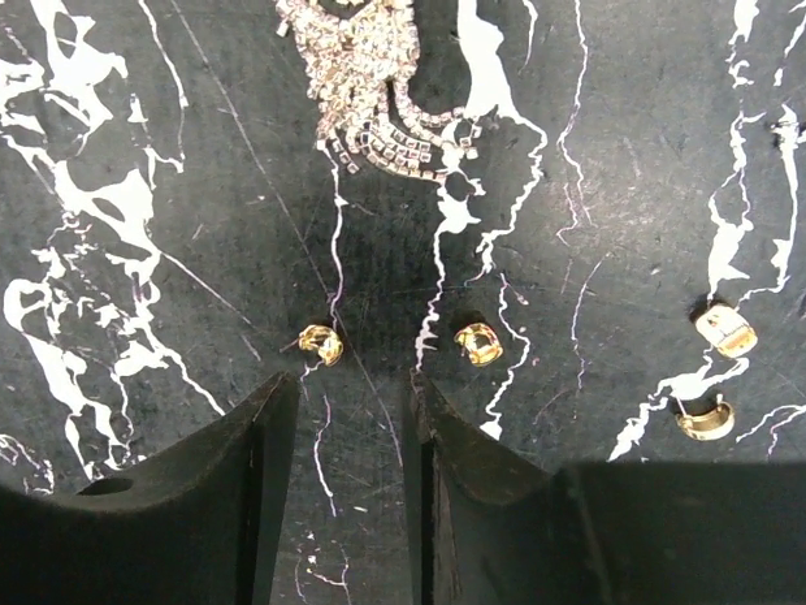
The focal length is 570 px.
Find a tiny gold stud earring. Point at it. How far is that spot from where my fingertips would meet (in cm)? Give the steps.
Where the fingertips would meet: pixel (344, 384), depth ≈ 14.9 cm
Tiny gold stud earring: pixel (321, 341), depth ≈ 16.1 cm
Ahead = object depth - fingertip depth = 16.1 - 14.9 = 1.2 cm
Right of the fingertips ≈ -0.7 cm
Down from the fingertips ≈ -1.1 cm
Straight-line distance = √(ahead² + right² + down²) = √(1.2² + (-0.7)² + (-1.1)²) = 1.8 cm
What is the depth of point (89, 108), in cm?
14.1
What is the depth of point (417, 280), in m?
0.151
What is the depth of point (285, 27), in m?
0.125
